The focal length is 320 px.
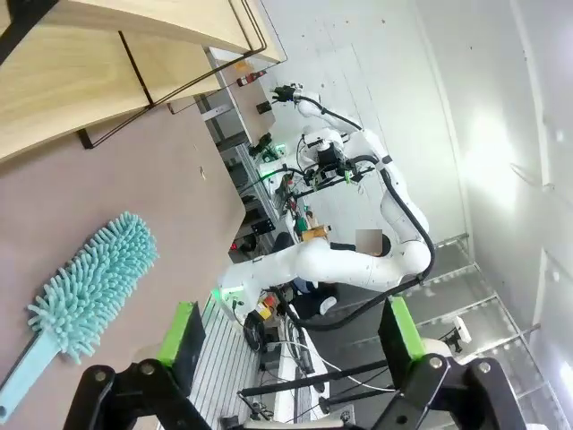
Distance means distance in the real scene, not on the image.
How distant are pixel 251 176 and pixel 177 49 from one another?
4.877 feet

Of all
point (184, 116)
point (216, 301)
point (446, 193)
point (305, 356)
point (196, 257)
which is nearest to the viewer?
point (196, 257)

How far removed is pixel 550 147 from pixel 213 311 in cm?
225.0

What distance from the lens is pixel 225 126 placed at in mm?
3148

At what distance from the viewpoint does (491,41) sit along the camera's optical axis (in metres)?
1.840

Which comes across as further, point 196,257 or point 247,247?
point 247,247

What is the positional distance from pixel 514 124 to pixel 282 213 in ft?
6.429

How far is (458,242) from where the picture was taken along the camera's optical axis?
157.01 inches

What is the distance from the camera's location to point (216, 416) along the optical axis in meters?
0.799

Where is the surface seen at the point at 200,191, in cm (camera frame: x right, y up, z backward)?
(-24.3, 8.2, -89.7)

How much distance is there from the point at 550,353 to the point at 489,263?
141.3 centimetres

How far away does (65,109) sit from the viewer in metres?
0.277

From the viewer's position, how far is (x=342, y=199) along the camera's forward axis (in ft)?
12.555

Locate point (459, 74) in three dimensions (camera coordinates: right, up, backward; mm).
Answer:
(1656, 1394, -2596)

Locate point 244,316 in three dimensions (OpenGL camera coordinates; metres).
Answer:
(-0.156, -0.358, -1.165)

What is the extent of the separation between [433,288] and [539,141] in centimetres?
226.7

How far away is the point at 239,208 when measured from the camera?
1.143m

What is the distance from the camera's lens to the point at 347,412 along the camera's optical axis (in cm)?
109.7

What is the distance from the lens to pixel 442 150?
3435mm

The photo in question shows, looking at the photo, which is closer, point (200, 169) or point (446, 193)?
point (200, 169)

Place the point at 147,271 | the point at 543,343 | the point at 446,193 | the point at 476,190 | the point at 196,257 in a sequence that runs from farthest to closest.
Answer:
the point at 446,193, the point at 476,190, the point at 543,343, the point at 196,257, the point at 147,271

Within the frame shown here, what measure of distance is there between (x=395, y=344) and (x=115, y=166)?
60.7 centimetres

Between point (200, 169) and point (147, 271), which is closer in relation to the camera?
point (147, 271)
